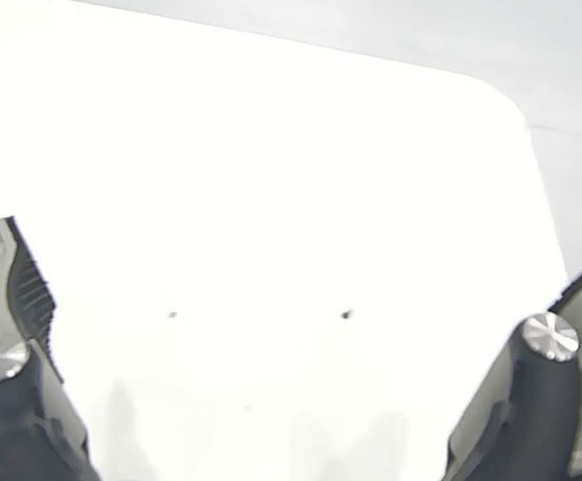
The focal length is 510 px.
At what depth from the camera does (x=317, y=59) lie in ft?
1.317

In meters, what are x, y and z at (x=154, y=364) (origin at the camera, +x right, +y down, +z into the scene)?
(-0.070, 0.060, 0.254)

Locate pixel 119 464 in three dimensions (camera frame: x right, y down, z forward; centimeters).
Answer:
(-7.7, 9.8, 22.8)

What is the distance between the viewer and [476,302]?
0.985 ft

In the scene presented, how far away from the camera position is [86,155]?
0.318m

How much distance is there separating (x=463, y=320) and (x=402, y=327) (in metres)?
0.038

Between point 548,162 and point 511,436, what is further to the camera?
point 548,162

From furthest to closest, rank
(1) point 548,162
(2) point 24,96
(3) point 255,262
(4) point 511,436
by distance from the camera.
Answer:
(1) point 548,162 → (2) point 24,96 → (3) point 255,262 → (4) point 511,436

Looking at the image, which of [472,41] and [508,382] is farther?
[472,41]

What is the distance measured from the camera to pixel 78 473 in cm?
7.1

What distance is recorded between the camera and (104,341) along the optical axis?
25.7 cm

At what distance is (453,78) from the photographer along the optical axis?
1.352 ft

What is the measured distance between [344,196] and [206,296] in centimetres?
11.2

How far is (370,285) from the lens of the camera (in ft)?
0.970

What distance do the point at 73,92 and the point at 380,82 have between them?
231 mm

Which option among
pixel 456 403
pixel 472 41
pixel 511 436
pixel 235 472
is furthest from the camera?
pixel 472 41

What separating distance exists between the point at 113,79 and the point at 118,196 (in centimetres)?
10.8

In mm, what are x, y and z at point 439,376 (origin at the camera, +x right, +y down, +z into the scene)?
(74, 71, 272)

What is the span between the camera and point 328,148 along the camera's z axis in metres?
0.350

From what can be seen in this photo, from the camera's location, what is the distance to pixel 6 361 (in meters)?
0.084

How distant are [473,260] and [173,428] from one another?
0.198m

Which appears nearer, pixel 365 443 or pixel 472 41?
pixel 365 443

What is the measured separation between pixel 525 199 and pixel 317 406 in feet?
0.686
